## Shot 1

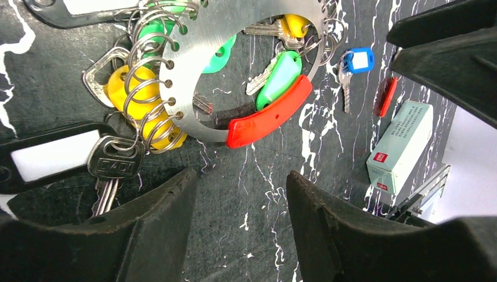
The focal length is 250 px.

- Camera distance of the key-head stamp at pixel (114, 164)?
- 11.7 centimetres
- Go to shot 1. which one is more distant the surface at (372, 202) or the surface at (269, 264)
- the surface at (372, 202)
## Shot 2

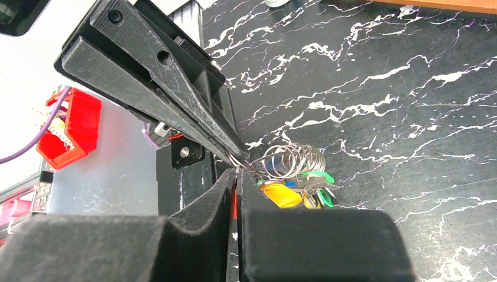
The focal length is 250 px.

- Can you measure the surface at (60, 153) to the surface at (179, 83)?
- 63.1 centimetres
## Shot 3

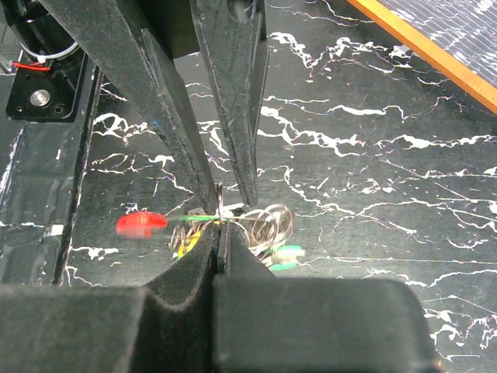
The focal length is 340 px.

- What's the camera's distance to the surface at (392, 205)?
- 33.6 centimetres
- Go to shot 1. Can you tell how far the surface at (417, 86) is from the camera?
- 35.5 centimetres
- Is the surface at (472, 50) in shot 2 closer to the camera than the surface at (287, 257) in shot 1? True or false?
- false
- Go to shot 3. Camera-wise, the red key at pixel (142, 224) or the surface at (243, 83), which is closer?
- the surface at (243, 83)
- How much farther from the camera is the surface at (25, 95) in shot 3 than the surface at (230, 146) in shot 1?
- 18.3 centimetres
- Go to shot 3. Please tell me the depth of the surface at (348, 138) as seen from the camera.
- 36.0 centimetres
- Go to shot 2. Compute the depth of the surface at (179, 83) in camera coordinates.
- 15.6 centimetres
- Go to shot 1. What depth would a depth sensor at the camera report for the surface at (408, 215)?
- 46.0 centimetres
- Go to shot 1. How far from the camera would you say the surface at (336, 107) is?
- 23.4 centimetres
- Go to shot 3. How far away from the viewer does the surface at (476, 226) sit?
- 33.3 centimetres
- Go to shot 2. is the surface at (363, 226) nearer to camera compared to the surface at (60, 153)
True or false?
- true
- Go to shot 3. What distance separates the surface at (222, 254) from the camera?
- 10.3 centimetres
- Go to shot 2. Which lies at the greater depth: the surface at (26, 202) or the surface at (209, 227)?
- the surface at (26, 202)
